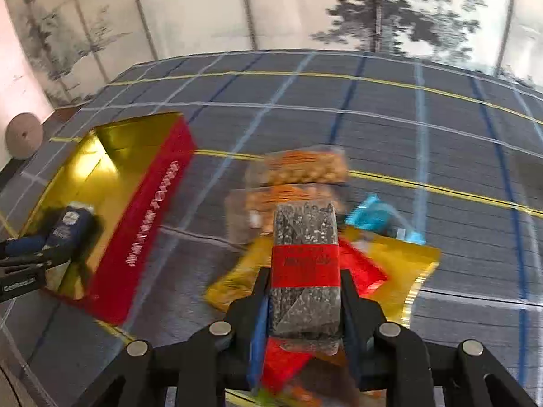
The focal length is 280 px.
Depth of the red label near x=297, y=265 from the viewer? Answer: It's roughly 10.7 centimeters from the lens.
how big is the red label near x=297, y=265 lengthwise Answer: It measures roughly 2.6 centimeters.
